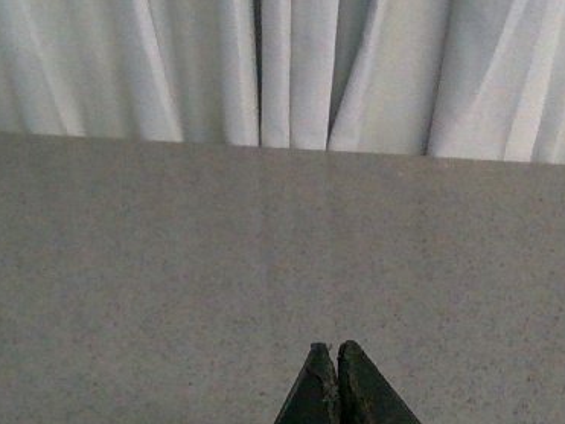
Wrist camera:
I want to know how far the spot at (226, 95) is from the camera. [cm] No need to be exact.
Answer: ~63cm
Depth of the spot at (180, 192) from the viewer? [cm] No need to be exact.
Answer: ~57cm
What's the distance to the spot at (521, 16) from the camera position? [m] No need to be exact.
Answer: ~0.50m
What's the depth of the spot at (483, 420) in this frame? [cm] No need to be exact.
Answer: ~35cm
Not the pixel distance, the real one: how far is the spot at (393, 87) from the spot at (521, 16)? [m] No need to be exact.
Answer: ~0.14m
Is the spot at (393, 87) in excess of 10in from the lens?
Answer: yes
